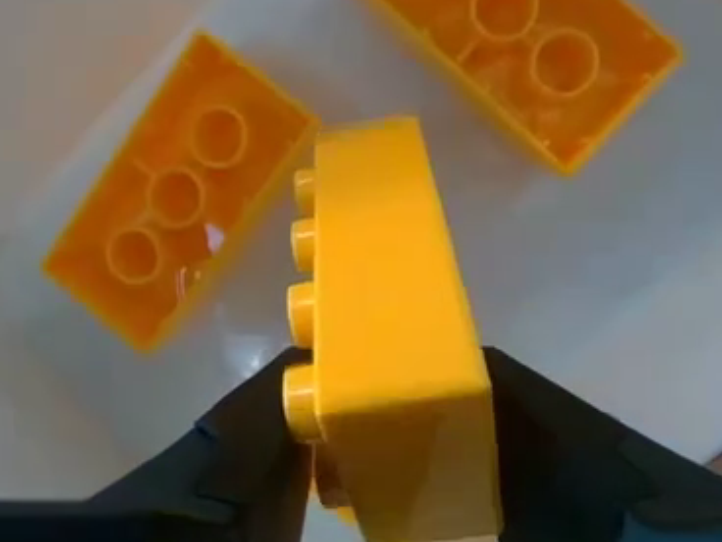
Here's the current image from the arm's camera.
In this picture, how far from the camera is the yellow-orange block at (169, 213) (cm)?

14.3 centimeters

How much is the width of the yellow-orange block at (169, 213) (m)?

0.033 meters

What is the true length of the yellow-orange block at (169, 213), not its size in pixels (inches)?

2.6 inches

